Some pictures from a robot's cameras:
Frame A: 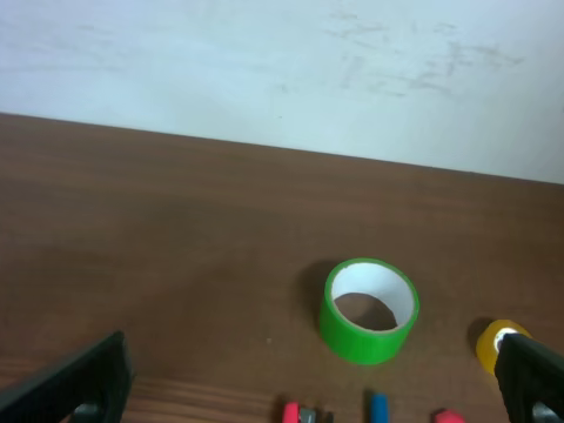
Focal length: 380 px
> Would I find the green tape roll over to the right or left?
right
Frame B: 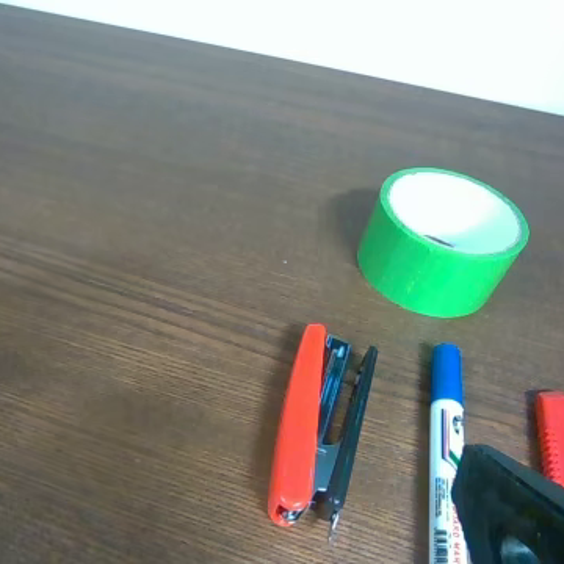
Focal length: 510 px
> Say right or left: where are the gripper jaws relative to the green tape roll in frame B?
left
